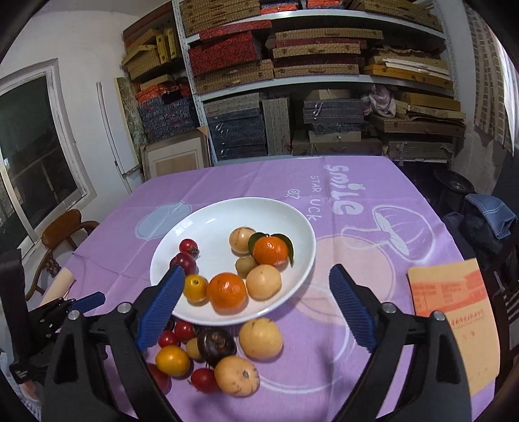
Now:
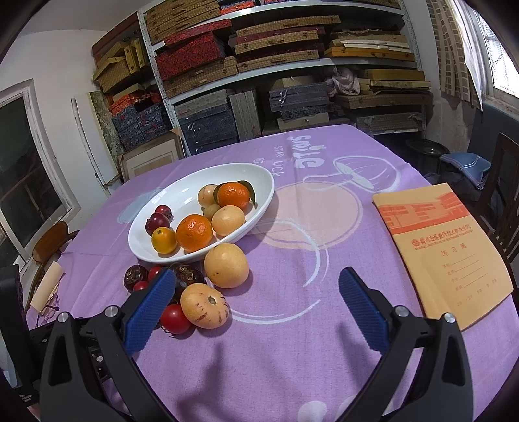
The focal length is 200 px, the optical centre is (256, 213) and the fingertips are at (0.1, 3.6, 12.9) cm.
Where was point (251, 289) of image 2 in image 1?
[280, 358]
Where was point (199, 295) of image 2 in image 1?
[235, 374]
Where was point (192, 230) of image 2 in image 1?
[226, 292]
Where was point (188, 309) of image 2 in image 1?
[224, 385]
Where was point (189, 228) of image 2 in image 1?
[222, 289]
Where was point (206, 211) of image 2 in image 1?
[240, 263]
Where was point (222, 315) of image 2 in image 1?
[253, 387]
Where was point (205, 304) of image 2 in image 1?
[240, 381]
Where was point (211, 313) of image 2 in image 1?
[245, 387]
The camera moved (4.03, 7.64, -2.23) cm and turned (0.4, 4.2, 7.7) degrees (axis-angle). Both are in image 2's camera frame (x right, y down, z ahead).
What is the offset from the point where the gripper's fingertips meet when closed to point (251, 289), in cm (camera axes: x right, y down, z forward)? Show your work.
Same point in image 1: (280, 358)
Lens distortion: too large to triangulate
Estimated depth: about 19.8 cm
Right of the camera: about -0.5 cm
Down from the camera: about 7.9 cm
Offset = (right, down, depth) - fingertips = (-0.5, 7.9, 19.8) - (0.1, 3.6, 12.9) = (-0.6, 4.3, 6.9) cm
Between the fingers? no
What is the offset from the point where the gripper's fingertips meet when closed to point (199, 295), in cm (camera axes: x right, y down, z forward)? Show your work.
Same point in image 1: (235, 374)
Lens distortion: too large to triangulate
Estimated depth: about 15.6 cm
Right of the camera: about -4.9 cm
Down from the camera: about 7.0 cm
Offset = (right, down, depth) - fingertips = (-4.9, 7.0, 15.6) - (0.1, 3.6, 12.9) = (-5.0, 3.4, 2.7) cm
Between the fingers? no
